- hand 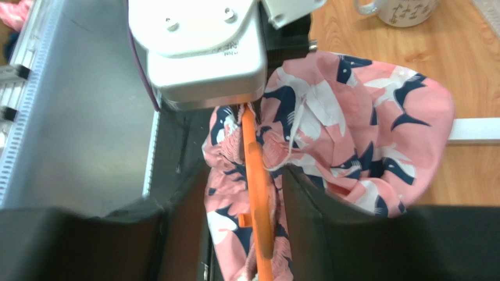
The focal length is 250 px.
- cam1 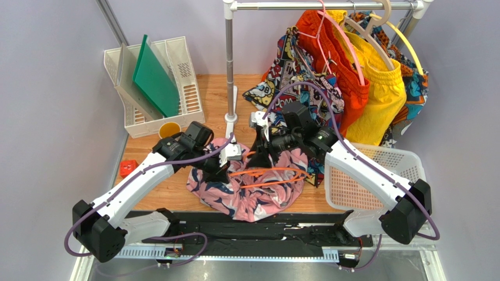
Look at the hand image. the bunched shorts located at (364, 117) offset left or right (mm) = right 150
